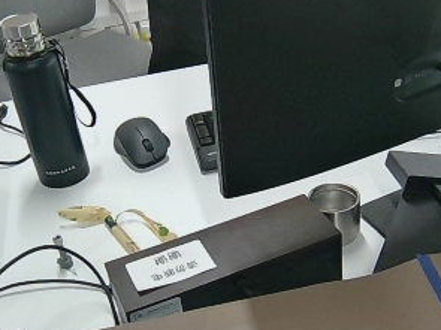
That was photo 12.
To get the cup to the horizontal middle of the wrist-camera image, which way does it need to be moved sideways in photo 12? Left.
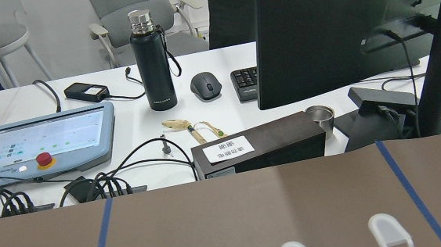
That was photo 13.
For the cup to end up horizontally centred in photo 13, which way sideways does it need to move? Left.
